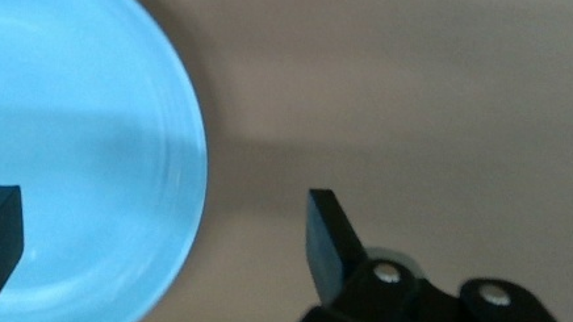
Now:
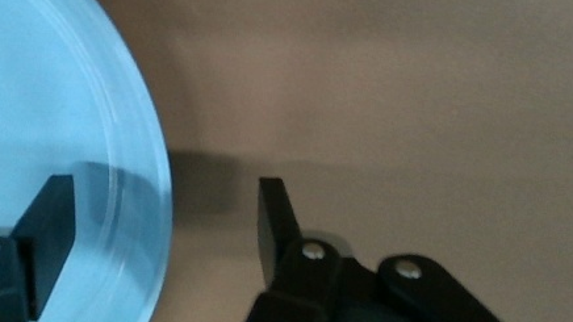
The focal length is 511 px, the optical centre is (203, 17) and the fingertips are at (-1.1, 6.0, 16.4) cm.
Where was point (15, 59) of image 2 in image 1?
[95, 64]
